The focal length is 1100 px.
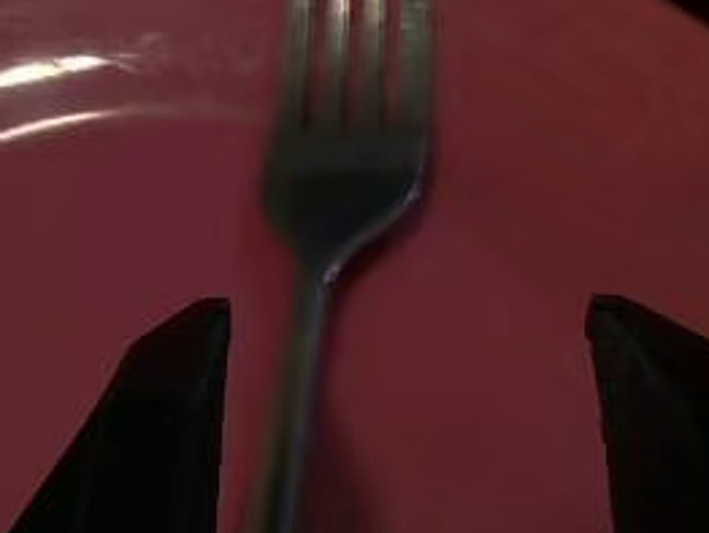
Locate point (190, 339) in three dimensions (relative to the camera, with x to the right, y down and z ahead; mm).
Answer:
(-14, 6, 96)

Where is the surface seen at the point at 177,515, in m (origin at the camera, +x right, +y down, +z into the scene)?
(-0.012, 0.017, 0.077)

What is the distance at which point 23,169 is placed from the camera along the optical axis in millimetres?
161

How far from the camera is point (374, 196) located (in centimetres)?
14.4

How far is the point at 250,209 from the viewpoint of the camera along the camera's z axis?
154 millimetres

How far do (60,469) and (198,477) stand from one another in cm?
1.1

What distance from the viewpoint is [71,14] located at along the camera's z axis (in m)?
0.162

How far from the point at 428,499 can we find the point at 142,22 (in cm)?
8.2

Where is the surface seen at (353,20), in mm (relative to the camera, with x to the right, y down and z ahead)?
(0, -36, 156)

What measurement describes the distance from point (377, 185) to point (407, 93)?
1.5cm

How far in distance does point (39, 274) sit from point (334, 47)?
0.174 feet

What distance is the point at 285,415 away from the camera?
0.131 metres

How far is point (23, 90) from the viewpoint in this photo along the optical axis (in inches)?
6.43

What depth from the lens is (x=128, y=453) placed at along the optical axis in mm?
79

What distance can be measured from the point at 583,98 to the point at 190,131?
57 mm

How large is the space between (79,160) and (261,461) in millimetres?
58

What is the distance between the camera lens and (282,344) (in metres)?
0.139

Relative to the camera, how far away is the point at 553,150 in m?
0.148
